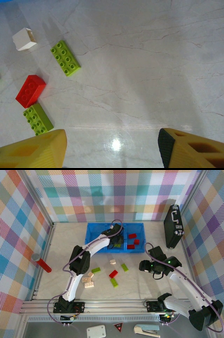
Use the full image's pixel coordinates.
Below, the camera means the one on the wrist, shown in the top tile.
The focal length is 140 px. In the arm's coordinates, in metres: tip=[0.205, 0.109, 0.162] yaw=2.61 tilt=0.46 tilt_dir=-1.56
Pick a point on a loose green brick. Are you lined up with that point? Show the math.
Loose green brick: at (65, 58)
Going straight down, the gripper lands at: (133, 98)
Gap right in the picture ≈ -0.125 m
Gap up in the picture ≈ 0.074 m
Picture right, in the arm's axes = (cos(yaw), sin(yaw)) = (cos(2.61), sin(2.61)) = (-0.862, 0.507)
Picture up, in the arm's axes = (-sin(yaw), cos(yaw)) = (-0.507, -0.862)
Move = gap right × picture right + gap up × picture up = -0.125 × (-0.862, 0.507) + 0.074 × (-0.507, -0.862) = (0.070, -0.127) m
Goal = tip + move = (0.205, 0.109) + (0.070, -0.127) = (0.275, -0.018) m
Length of the move = √(0.070² + (-0.127)²) = 0.145 m
Lined up (within 0.02 m)? 0.145 ≥ 0.02, so no
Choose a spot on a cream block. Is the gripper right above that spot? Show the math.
Cream block: at (24, 39)
Going straight down, the gripper lands at: (133, 98)
Gap right in the picture ≈ -0.212 m
Gap up in the picture ≈ 0.114 m
Picture right, in the arm's axes = (cos(yaw), sin(yaw)) = (cos(2.61), sin(2.61)) = (-0.862, 0.507)
Picture up, in the arm's axes = (-sin(yaw), cos(yaw)) = (-0.507, -0.862)
Move = gap right × picture right + gap up × picture up = -0.212 × (-0.862, 0.507) + 0.114 × (-0.507, -0.862) = (0.125, -0.206) m
Goal = tip + move = (0.205, 0.109) + (0.125, -0.206) = (0.330, -0.097) m
Length of the move = √(0.125² + (-0.206)²) = 0.241 m
Lined up (within 0.02 m)? 0.241 ≥ 0.02, so no
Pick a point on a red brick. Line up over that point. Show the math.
Red brick: at (30, 91)
Going straight down, the gripper lands at: (133, 98)
Gap right in the picture ≈ -0.201 m
Gap up in the picture ≈ 0.012 m
Picture right, in the arm's axes = (cos(yaw), sin(yaw)) = (cos(2.61), sin(2.61)) = (-0.862, 0.507)
Picture up, in the arm's axes = (-sin(yaw), cos(yaw)) = (-0.507, -0.862)
Move = gap right × picture right + gap up × picture up = -0.201 × (-0.862, 0.507) + 0.012 × (-0.507, -0.862) = (0.167, -0.112) m
Goal = tip + move = (0.205, 0.109) + (0.167, -0.112) = (0.372, -0.003) m
Length of the move = √(0.167² + (-0.112)²) = 0.201 m
Lined up before moving (within 0.02 m)? 0.201 ≥ 0.02, so no
